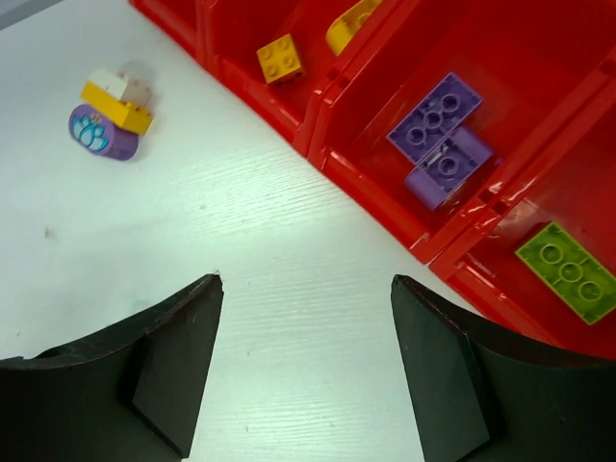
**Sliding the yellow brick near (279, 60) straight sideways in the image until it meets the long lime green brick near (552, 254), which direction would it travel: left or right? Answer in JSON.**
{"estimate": "right"}

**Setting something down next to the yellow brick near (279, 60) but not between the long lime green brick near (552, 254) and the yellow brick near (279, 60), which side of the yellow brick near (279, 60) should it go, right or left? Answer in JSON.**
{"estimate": "left"}

